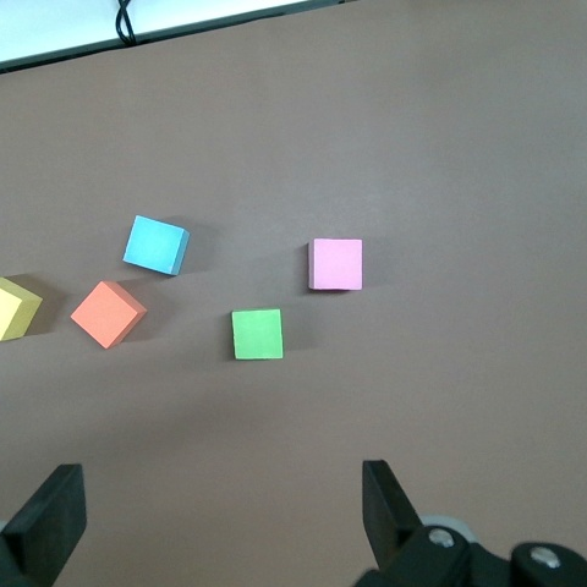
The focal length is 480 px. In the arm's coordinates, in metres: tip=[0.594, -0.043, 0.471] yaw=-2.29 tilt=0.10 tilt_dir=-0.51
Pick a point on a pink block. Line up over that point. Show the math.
Pink block: pixel (335, 257)
Where the gripper would land: (250, 337)
Offset right in the picture: about 0.103 m
Offset up in the picture: about 0.096 m
Picture right, in the arm's axes = (cos(yaw), sin(yaw)) = (cos(-2.29), sin(-2.29)) = (-0.659, -0.752)
Picture up, in the arm's axes = (-sin(yaw), cos(yaw)) = (0.752, -0.659)
Move = offset right * picture right + offset up * picture up = 0.103 * (-0.659, -0.752) + 0.096 * (0.752, -0.659) = (0.004, -0.141) m
Goal = tip + move = (0.594, -0.043) + (0.004, -0.141) = (0.598, -0.184) m
Distance to move = sqrt(0.004^2 + (-0.141)^2) = 0.141 m
Lined up already (within 0.02 m)? 0.141 >= 0.02, so no
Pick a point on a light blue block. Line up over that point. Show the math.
Light blue block: pixel (157, 245)
Where the gripper would land: (250, 337)
Offset right in the picture: about -0.114 m
Offset up in the picture: about 0.113 m
Picture right, in the arm's axes = (cos(yaw), sin(yaw)) = (cos(-2.29), sin(-2.29)) = (-0.659, -0.752)
Picture up, in the arm's axes = (-sin(yaw), cos(yaw)) = (0.752, -0.659)
Move = offset right * picture right + offset up * picture up = -0.114 * (-0.659, -0.752) + 0.113 * (0.752, -0.659) = (0.160, 0.011) m
Goal = tip + move = (0.594, -0.043) + (0.160, 0.011) = (0.754, -0.032) m
Distance to move = sqrt(0.160^2 + 0.011^2) = 0.160 m
Lined up already (within 0.02 m)? 0.160 >= 0.02, so no
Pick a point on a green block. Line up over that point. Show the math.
Green block: pixel (257, 329)
Where the gripper would land: (250, 337)
Offset right in the picture: about 0.008 m
Offset up in the picture: about 0.009 m
Picture right, in the arm's axes = (cos(yaw), sin(yaw)) = (cos(-2.29), sin(-2.29)) = (-0.659, -0.752)
Picture up, in the arm's axes = (-sin(yaw), cos(yaw)) = (0.752, -0.659)
Move = offset right * picture right + offset up * picture up = 0.008 * (-0.659, -0.752) + 0.009 * (0.752, -0.659) = (0.001, -0.012) m
Goal = tip + move = (0.594, -0.043) + (0.001, -0.012) = (0.595, -0.055) m
Distance to move = sqrt(0.001^2 + (-0.012)^2) = 0.012 m
Lined up already (within 0.02 m)? 0.012 < 0.02, so yes
